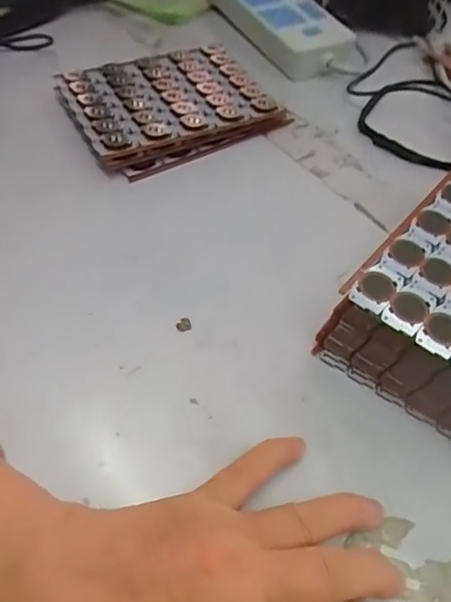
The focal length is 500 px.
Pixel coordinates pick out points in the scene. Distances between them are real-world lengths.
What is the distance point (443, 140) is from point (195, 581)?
408 millimetres

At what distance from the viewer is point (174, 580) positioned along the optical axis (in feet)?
0.555

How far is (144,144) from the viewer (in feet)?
1.197

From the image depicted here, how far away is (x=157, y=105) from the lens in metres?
0.394

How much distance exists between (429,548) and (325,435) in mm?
70

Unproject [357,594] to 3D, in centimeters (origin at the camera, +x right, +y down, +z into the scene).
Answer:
(5.2, 11.5, 19.0)

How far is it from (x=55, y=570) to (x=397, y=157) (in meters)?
0.361

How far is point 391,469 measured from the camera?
0.812ft

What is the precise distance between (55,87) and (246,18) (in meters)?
0.195

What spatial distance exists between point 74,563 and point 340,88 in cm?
42.7

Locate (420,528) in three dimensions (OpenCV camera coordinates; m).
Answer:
(0.093, 0.108, 0.229)

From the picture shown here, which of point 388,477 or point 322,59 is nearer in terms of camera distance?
point 388,477

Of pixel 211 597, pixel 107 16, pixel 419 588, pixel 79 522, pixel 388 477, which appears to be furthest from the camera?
pixel 107 16

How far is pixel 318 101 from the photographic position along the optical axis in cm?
44.4

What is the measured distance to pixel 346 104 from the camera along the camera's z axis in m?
0.435

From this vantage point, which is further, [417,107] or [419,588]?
[417,107]

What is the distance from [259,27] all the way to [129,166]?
212mm

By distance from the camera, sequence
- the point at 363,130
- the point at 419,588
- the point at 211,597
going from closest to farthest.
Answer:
1. the point at 211,597
2. the point at 419,588
3. the point at 363,130

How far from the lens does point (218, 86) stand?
1.360 ft

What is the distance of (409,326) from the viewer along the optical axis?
0.226 metres

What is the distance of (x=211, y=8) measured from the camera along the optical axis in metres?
0.521

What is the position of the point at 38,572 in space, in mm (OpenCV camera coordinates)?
(-62, 91, 166)

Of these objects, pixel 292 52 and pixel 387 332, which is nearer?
pixel 387 332
